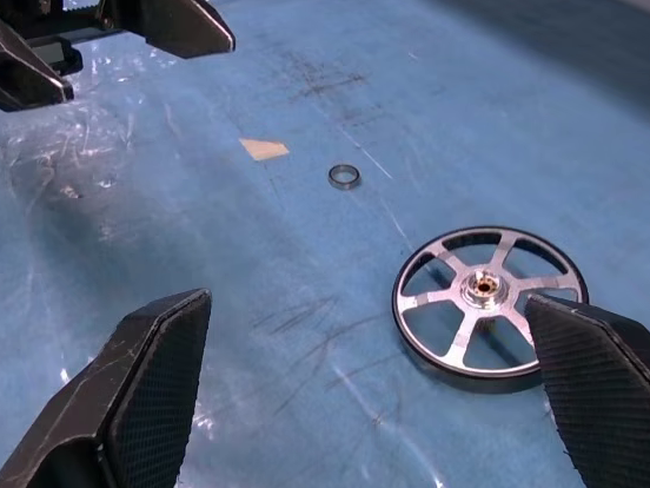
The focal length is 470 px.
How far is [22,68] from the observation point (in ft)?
0.44

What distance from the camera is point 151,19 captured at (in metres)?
0.19

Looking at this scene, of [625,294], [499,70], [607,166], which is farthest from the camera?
[499,70]

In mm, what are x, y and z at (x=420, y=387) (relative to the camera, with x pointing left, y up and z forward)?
(-40, -60, 193)

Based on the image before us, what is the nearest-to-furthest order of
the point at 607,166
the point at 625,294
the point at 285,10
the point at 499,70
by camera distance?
the point at 625,294 < the point at 607,166 < the point at 499,70 < the point at 285,10

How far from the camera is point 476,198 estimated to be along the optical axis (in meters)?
0.27

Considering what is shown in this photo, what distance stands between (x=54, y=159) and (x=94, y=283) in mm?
114

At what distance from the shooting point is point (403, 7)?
446mm

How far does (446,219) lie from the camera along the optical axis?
0.26 m

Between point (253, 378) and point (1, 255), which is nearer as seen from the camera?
point (253, 378)

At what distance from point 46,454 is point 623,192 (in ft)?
1.02

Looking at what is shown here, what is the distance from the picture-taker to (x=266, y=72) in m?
0.36

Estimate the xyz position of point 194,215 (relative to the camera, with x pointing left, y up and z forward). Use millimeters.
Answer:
(73, 16, 260)

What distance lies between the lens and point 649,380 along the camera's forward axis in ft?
0.23

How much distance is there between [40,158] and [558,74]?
15.03 inches

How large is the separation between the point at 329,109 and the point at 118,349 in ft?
0.92

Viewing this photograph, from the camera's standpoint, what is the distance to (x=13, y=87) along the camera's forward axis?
14.0 cm

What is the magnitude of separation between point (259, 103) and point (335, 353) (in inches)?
8.04

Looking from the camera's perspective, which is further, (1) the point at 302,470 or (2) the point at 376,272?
(2) the point at 376,272

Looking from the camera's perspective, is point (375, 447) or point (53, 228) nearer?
point (375, 447)

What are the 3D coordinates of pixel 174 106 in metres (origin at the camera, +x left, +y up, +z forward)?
(0.108, 0.098, 0.333)

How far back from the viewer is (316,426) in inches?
7.17

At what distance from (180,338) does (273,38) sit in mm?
370
